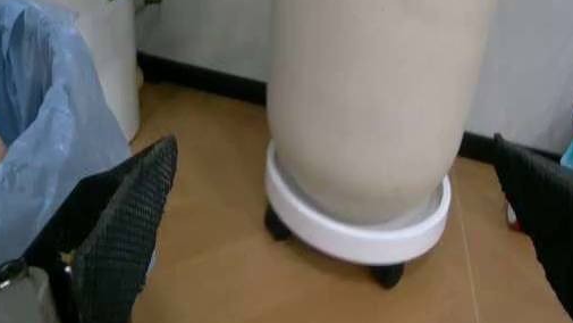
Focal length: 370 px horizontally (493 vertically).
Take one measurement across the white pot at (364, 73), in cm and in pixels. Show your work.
Physical span ≈ 33.6 cm
Edges: (271, 62), (475, 87)
Span in the image = √((475 - 271)² + (87 - 62)²) = 206 px
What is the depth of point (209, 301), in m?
0.643
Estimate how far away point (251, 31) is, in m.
1.147
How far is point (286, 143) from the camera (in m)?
0.634
